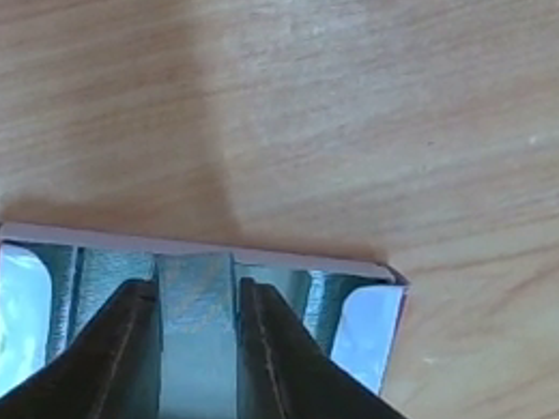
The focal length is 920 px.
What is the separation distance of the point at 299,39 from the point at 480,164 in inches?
1.52

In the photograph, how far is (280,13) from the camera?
0.485 feet

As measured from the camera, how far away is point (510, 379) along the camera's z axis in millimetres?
177

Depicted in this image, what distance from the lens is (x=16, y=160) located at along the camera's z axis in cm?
15.0

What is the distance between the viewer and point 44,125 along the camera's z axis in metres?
0.148

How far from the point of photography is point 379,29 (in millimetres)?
151

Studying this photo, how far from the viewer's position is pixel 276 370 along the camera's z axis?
0.347 feet

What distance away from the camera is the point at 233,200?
157mm

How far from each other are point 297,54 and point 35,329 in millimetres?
62

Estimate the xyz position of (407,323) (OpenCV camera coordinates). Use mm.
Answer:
(23, 21, 170)

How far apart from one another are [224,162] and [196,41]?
0.82 inches

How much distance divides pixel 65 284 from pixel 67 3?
1.78 inches

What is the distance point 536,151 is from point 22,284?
8.9 cm

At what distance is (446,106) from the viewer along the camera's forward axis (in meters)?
0.157

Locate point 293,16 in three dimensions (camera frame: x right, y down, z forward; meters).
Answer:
(0.002, -0.031, 0.148)

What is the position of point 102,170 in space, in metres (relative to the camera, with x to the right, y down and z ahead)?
(-0.030, -0.006, 0.152)

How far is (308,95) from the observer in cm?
15.3
